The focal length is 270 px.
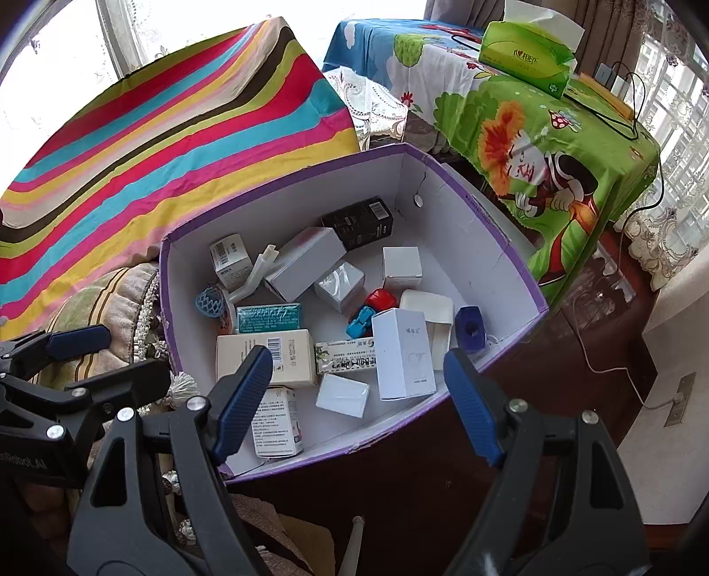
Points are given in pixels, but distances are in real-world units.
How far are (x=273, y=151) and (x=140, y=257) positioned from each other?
0.678 ft

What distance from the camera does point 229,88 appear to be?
41.4 cm

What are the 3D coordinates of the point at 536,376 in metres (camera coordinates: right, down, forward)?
(0.660, 0.378, 0.808)

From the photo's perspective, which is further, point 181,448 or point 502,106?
point 502,106

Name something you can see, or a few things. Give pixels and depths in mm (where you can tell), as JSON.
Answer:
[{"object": "dark blue cube", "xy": [471, 329], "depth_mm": 283}, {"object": "teal packet", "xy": [268, 317], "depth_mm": 265}, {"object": "green tissue pack", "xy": [527, 58]}, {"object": "small white box", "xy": [342, 395], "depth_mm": 234}, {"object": "purple-rimmed box", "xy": [501, 253], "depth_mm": 236}, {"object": "cream barcoded carton", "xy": [294, 357], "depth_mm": 239}]

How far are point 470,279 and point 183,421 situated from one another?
0.301 meters

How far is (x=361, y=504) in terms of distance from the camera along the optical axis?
625 millimetres

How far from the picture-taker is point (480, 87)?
27.1 centimetres

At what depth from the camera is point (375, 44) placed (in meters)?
0.396

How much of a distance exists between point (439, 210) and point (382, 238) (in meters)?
0.089

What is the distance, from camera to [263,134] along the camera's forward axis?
0.332 metres

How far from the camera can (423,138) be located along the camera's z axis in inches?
39.85

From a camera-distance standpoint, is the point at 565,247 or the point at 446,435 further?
the point at 446,435

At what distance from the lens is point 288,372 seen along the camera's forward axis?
0.233 m

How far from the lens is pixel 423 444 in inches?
28.45

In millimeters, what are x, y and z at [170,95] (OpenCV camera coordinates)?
(-468, -445, 441)

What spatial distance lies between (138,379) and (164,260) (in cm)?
18.6

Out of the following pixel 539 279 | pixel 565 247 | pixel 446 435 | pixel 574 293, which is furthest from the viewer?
pixel 574 293
